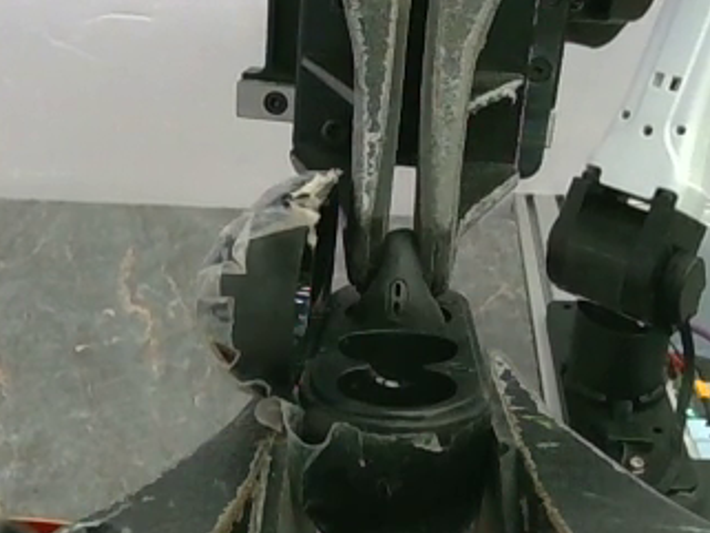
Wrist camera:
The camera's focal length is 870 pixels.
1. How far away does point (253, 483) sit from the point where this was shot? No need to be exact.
About 9 centimeters
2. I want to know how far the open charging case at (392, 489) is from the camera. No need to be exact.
About 10 centimeters
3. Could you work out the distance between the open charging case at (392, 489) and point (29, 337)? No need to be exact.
About 59 centimeters
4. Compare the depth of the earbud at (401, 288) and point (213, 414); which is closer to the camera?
The earbud at (401, 288)
